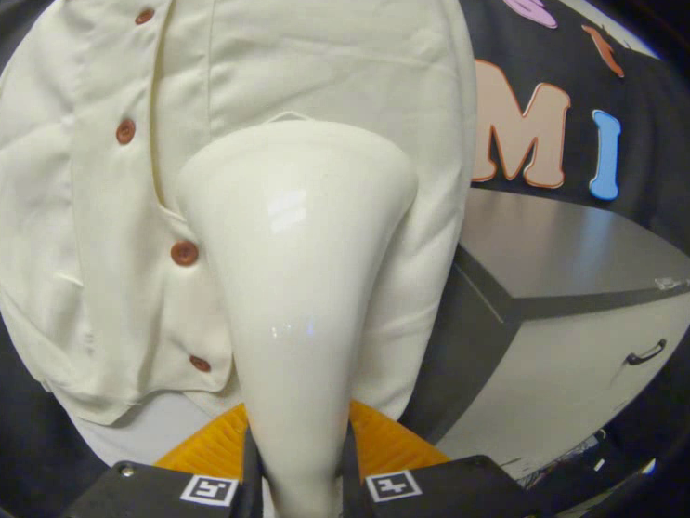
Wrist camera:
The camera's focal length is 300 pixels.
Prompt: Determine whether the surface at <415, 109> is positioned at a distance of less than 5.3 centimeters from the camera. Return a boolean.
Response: False

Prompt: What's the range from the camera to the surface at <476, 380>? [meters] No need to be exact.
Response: 0.15

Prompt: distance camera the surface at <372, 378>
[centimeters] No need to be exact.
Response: 17

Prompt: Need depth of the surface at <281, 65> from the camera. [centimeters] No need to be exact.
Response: 11

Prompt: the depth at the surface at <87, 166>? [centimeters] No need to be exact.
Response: 11

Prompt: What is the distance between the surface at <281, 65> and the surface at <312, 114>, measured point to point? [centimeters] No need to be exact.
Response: 3

